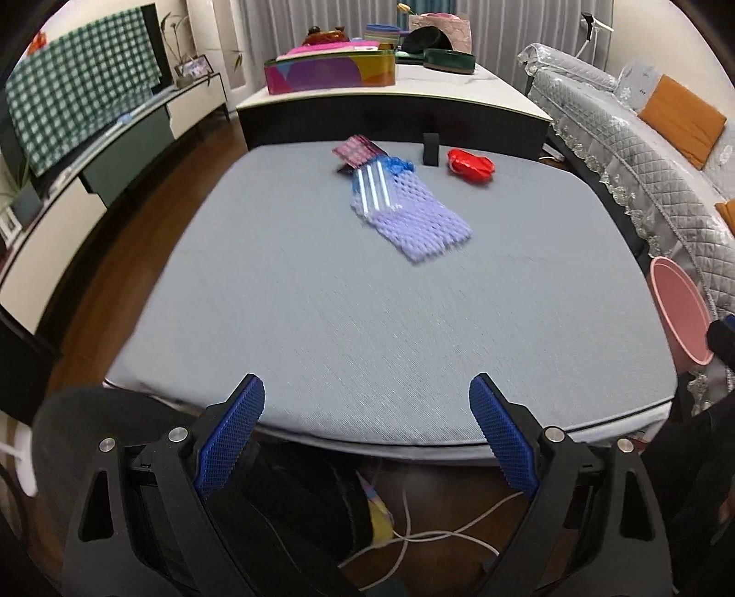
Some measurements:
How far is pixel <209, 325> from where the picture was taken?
25.7 cm.
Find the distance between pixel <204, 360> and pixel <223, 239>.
16.8 cm.
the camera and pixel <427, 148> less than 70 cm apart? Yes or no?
Yes.
